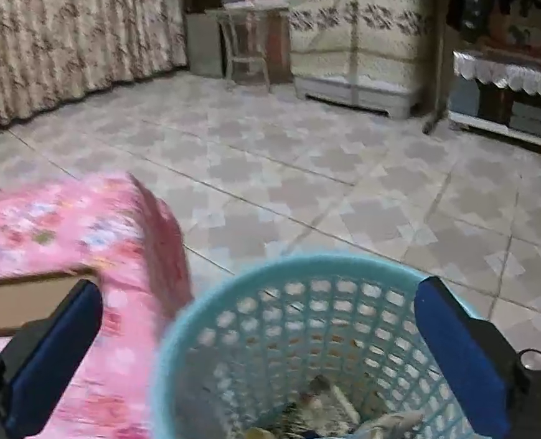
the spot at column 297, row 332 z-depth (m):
0.364
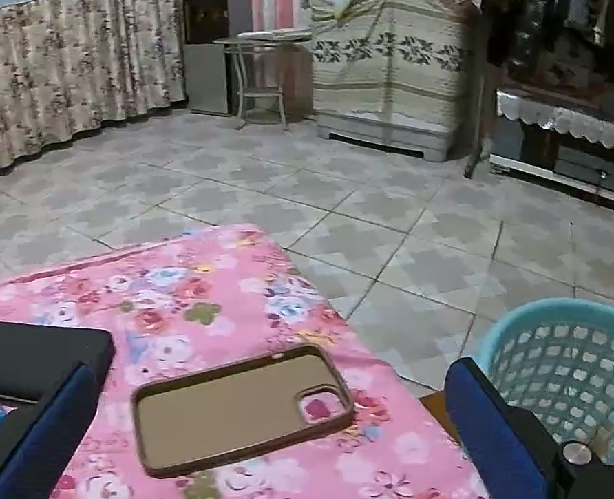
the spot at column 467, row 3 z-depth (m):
1.547
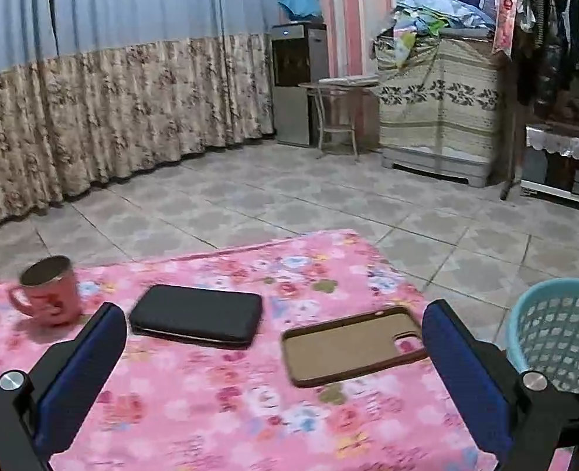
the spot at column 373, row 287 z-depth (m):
0.435
